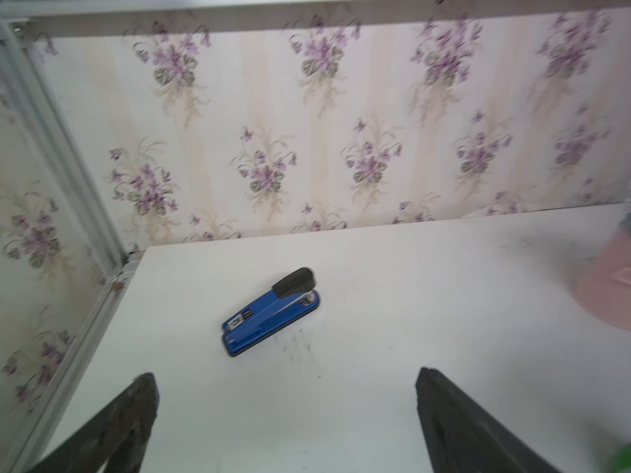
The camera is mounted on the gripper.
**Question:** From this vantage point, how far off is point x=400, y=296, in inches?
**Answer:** 17.2 in

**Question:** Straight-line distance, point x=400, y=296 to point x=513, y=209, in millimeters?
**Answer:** 441 mm

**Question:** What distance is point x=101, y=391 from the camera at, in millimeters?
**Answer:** 306 mm

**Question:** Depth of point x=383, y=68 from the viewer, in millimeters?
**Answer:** 451 mm

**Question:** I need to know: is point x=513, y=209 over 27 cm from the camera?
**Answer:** Yes

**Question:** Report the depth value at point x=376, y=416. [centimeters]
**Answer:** 30.4 cm

